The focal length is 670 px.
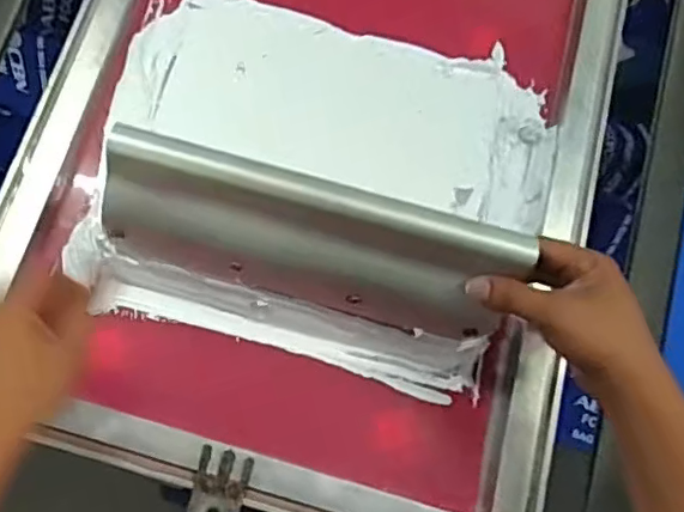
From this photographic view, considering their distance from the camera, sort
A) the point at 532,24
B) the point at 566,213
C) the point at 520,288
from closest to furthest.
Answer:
1. the point at 520,288
2. the point at 566,213
3. the point at 532,24

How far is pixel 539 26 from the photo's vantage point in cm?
67.1

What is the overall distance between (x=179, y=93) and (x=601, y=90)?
37.6cm

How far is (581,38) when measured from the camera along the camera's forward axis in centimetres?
65.9

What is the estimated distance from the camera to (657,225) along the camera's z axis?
645 millimetres

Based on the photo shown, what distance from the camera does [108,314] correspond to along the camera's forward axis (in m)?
0.53

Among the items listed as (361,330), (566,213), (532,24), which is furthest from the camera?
(532,24)

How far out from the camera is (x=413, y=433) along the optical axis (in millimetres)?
566

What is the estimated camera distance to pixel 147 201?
48.0 cm

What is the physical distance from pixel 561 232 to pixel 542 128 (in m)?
0.10

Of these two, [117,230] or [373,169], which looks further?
[373,169]

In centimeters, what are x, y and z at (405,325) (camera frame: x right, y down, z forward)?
(4.6, 5.5, 53.5)

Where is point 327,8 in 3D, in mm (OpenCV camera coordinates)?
(-18, -247, 679)

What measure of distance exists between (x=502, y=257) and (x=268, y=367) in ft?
0.68

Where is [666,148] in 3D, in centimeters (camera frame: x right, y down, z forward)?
(29.4, -9.9, 67.0)

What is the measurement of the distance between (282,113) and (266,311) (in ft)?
0.63

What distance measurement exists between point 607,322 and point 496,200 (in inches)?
7.94

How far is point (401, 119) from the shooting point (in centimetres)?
63.3

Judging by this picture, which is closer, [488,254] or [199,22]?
[488,254]

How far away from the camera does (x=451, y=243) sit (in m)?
0.49

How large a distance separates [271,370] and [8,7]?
419 mm

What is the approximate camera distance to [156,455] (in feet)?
1.61
